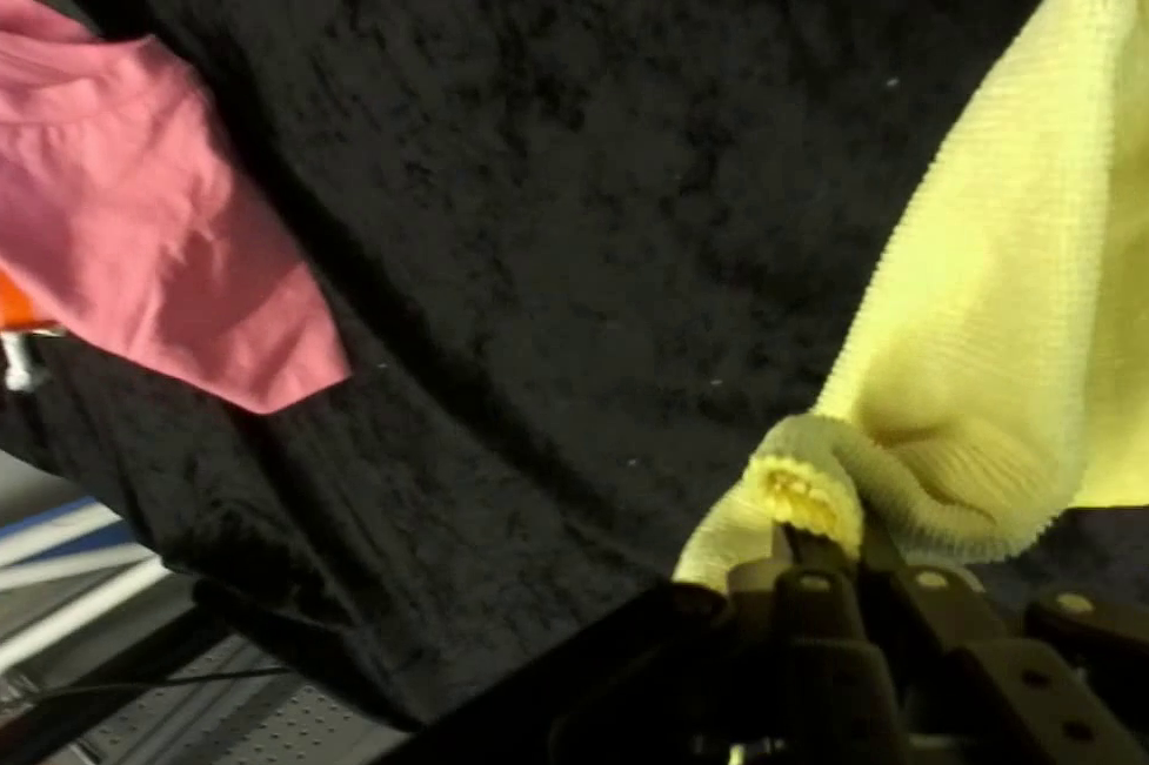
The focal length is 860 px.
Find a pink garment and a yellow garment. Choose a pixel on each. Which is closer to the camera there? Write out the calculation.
Pink garment: pixel (75, 180), depth ≈ 33.7 cm
Yellow garment: pixel (1130, 342), depth ≈ 19.2 cm
Compare the depths: 19.2 < 33.7
Answer: yellow garment
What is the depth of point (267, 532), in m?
0.510
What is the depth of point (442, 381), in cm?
35.6
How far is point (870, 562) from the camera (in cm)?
14.0
